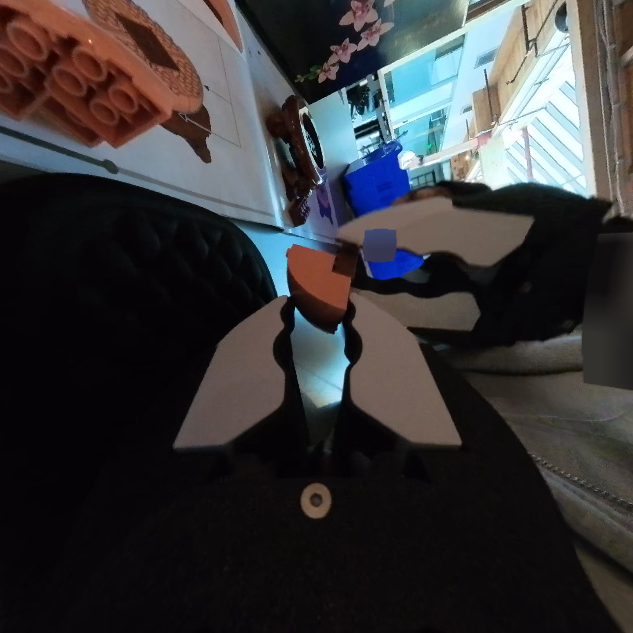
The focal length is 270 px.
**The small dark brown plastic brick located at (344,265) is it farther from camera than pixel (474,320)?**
No

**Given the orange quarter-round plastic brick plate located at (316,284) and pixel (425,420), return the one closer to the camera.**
Pixel (425,420).

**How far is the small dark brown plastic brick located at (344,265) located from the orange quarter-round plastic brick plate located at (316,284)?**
About 2.0 centimeters.

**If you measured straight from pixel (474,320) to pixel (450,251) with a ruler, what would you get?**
approx 5.1 centimeters

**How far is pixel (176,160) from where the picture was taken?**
Approximately 12.8 centimeters.

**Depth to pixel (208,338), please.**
Close to 10.8 centimeters.

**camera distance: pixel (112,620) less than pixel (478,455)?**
Yes

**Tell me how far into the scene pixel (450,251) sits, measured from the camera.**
Close to 13.3 centimeters.

